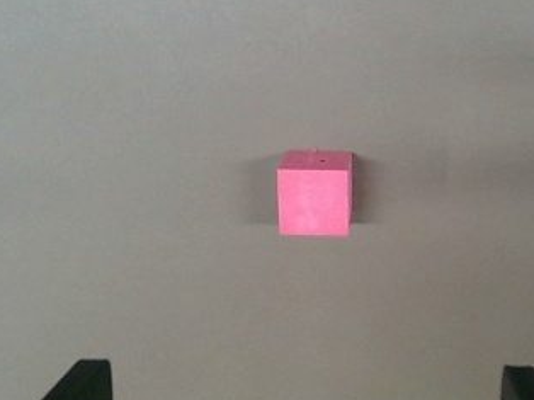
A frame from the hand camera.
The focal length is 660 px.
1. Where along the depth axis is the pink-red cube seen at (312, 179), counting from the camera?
About 55.2cm from the camera.
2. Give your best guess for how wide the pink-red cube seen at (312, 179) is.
Roughly 6.2cm.
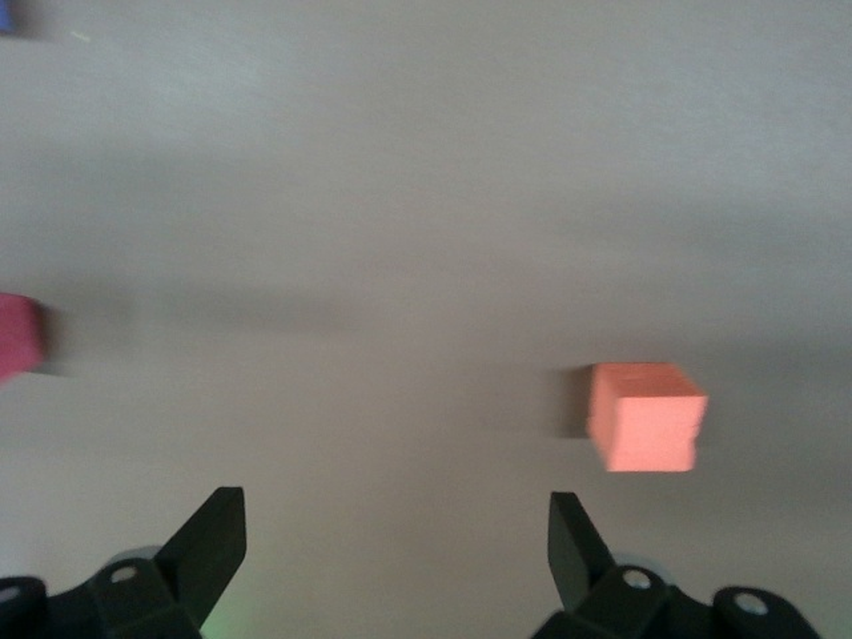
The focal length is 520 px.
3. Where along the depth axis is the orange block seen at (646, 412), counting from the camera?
About 36.1cm from the camera.
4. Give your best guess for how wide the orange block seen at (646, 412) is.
Roughly 8.3cm.
